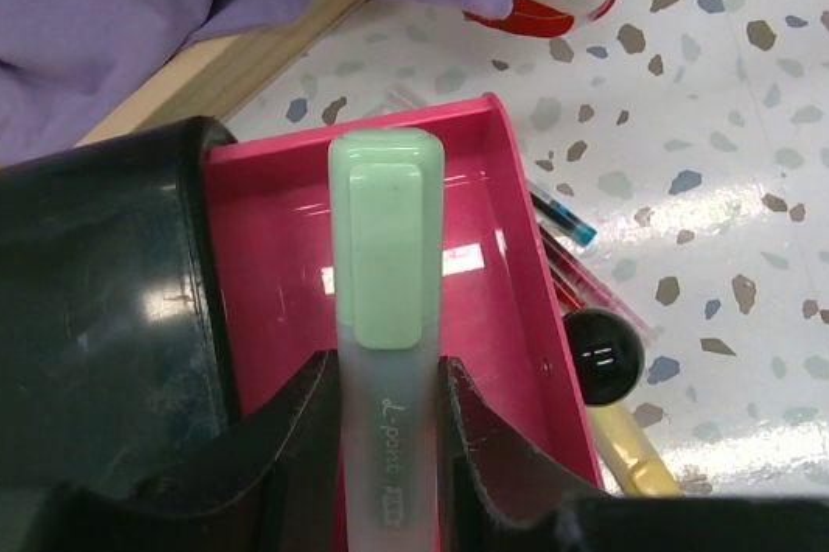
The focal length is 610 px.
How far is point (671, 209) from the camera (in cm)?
32.9
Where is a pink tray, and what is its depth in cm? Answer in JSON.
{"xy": [265, 185], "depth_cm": 20.1}
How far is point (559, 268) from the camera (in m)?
0.33
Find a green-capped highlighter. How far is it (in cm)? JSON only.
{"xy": [386, 171], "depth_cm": 11.9}
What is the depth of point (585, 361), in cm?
17.7
